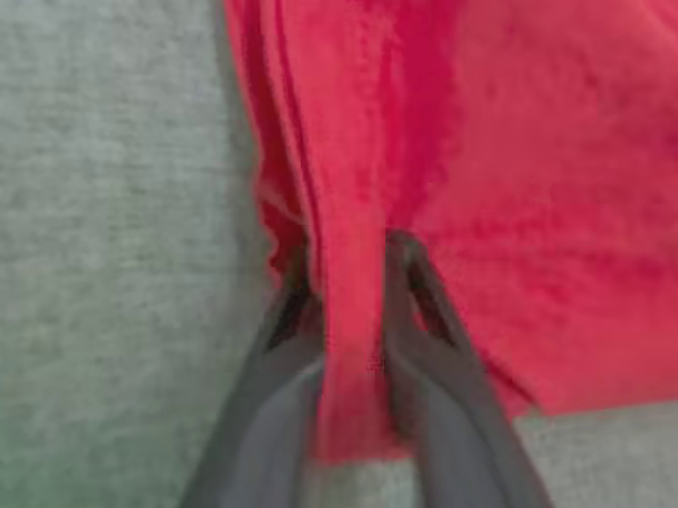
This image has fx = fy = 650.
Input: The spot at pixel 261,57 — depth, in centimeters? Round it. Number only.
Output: 9
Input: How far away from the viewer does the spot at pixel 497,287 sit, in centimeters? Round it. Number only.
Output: 10
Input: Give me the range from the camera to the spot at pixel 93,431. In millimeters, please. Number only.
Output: 78
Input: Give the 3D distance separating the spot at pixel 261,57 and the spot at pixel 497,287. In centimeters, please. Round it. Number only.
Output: 5
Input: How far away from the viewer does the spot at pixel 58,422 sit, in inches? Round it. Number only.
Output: 3
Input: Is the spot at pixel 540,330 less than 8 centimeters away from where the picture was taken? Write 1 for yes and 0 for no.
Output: 0
